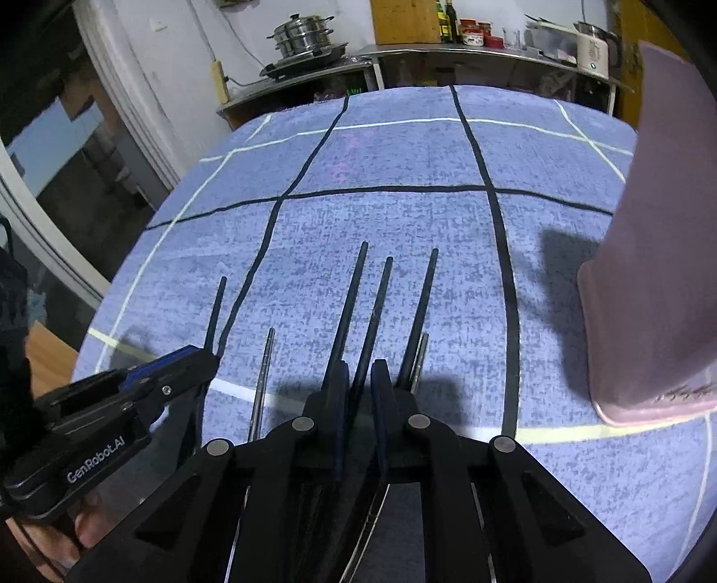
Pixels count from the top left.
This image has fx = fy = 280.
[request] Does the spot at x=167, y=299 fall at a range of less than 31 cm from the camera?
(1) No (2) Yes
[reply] 2
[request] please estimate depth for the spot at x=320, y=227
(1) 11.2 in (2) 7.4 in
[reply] 2
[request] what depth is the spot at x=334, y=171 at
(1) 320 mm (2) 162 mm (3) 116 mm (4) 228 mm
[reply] 4
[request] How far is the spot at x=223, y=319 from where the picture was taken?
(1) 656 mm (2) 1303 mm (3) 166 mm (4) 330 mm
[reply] 3
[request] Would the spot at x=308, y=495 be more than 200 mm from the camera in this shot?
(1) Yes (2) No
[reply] 2
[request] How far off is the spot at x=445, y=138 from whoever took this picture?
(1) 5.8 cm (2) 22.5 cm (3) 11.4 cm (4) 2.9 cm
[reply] 2
